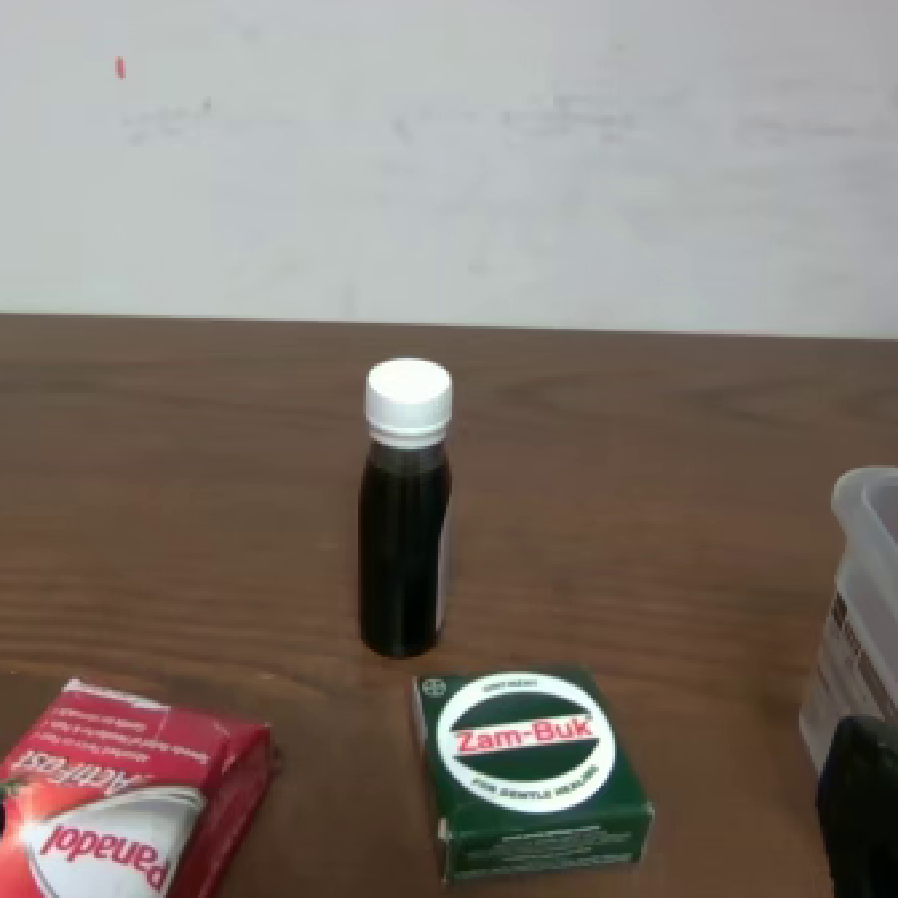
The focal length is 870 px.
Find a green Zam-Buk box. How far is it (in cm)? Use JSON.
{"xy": [538, 800], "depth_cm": 25.8}
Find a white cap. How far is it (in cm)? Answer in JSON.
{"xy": [410, 388], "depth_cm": 29.0}
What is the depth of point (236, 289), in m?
0.62
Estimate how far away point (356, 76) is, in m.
0.54
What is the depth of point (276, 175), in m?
0.57
